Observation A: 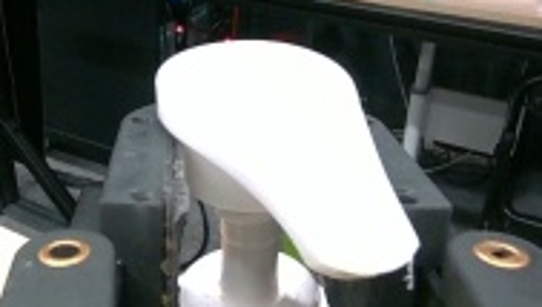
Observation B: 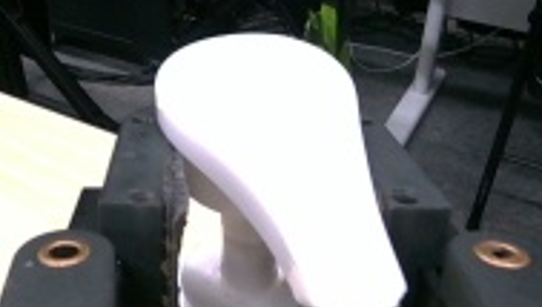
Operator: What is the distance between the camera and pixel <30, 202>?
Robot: Along the camera's viewing axis, pixel <30, 202> is 0.48 meters out.
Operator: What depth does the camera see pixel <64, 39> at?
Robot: Seen from the camera, pixel <64, 39> lies at a depth of 1.82 meters.
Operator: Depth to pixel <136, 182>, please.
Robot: Measured from the camera, pixel <136, 182> is 0.08 meters away.
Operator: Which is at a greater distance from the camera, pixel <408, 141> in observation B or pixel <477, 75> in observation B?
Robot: Of pixel <408, 141> in observation B and pixel <477, 75> in observation B, the more remote from the camera is pixel <477, 75> in observation B.
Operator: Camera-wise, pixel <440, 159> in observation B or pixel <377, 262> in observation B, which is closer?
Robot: Between pixel <440, 159> in observation B and pixel <377, 262> in observation B, the one closer to the camera is pixel <377, 262> in observation B.
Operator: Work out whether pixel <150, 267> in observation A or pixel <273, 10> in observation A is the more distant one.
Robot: Of the pair pixel <150, 267> in observation A and pixel <273, 10> in observation A, the one farther out is pixel <273, 10> in observation A.
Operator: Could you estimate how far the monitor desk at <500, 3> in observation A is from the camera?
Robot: The camera depth at the monitor desk at <500, 3> in observation A is 1.10 meters.
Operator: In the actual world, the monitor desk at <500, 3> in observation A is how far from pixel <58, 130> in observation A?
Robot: A string stretched from the monitor desk at <500, 3> in observation A to pixel <58, 130> in observation A would measure 1.29 meters.
